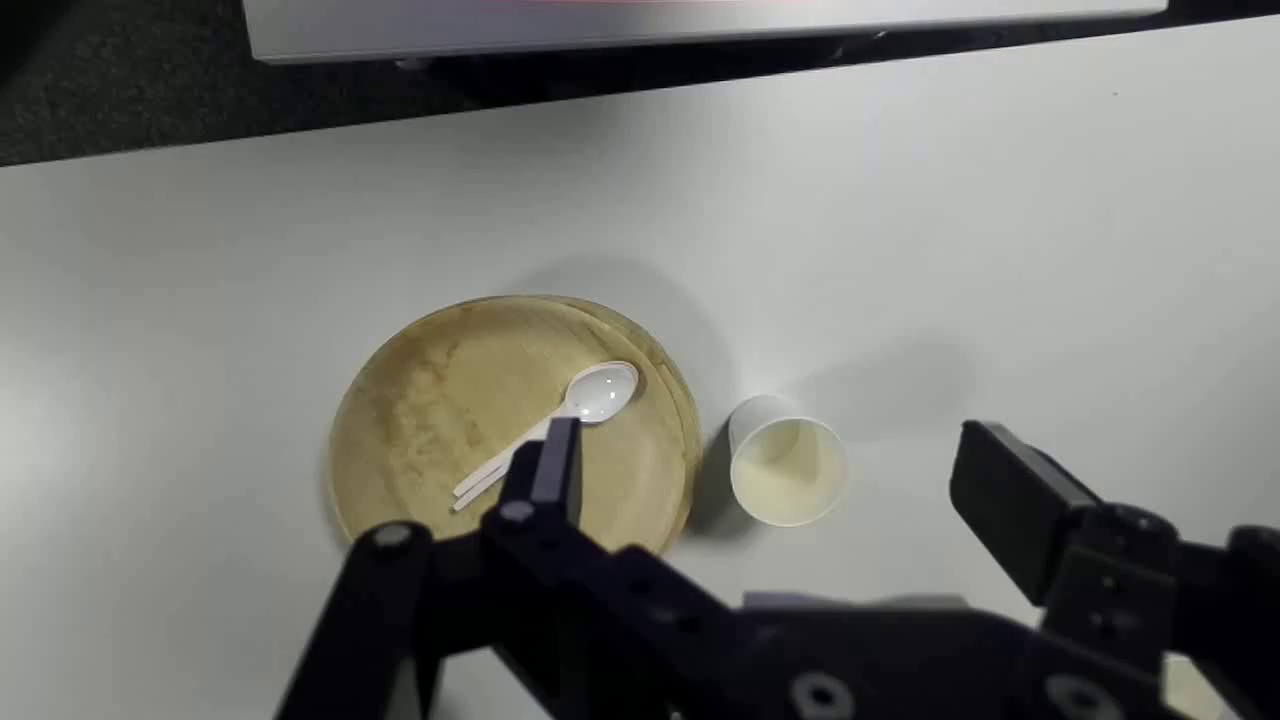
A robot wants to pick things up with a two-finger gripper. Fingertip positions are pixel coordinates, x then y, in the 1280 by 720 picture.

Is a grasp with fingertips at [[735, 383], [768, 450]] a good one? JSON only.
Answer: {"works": true}

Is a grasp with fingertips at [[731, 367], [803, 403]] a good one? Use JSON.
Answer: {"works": false, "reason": "slips"}

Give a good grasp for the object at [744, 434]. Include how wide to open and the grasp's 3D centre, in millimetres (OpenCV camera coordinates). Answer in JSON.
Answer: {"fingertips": [[751, 392], [762, 440]], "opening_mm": 37, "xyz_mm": [88, 40, 471]}

